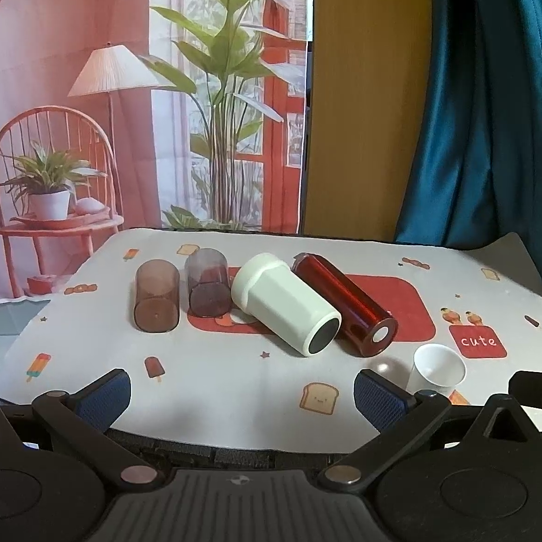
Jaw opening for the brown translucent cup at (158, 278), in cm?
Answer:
6.0 cm
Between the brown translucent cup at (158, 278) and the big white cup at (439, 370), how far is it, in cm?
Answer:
38.8 cm
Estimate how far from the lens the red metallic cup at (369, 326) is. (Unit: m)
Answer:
0.409 m
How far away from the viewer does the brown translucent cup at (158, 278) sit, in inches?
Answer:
18.9 in
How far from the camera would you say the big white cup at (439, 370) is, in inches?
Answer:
13.9 in
